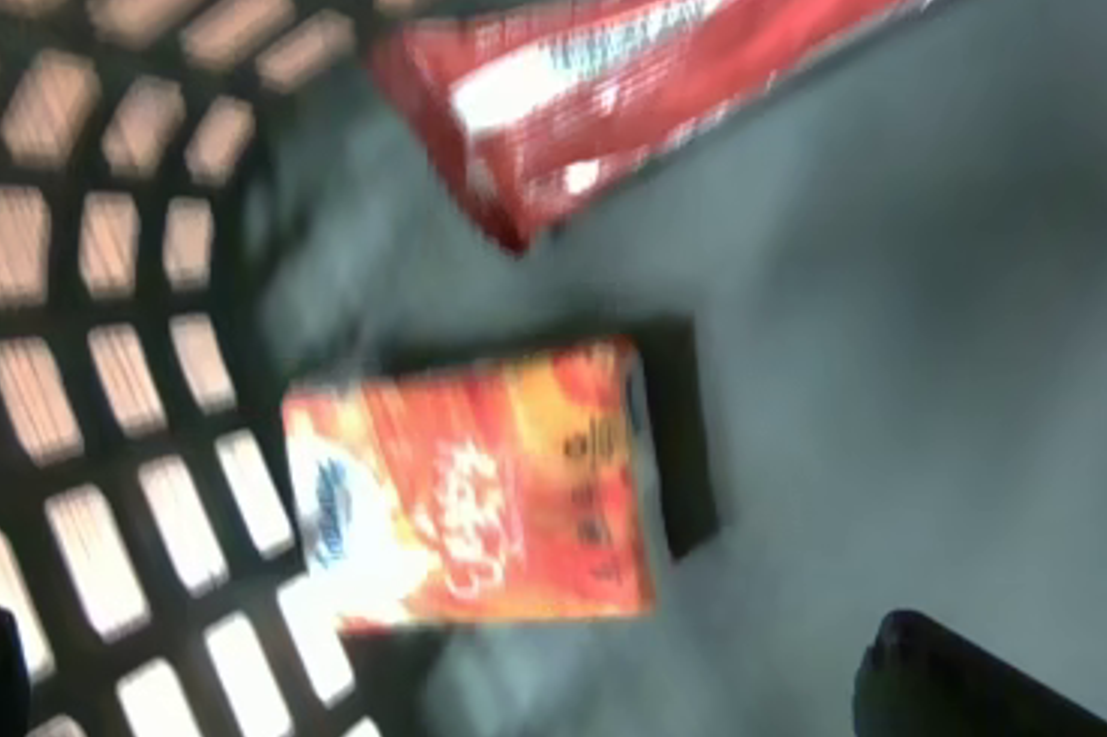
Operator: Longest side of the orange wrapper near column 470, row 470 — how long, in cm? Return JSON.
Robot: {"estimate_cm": 7.3}
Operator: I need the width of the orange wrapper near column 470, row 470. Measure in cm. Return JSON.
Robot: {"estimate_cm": 4.8}
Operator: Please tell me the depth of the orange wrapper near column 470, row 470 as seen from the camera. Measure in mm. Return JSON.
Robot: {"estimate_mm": 188}
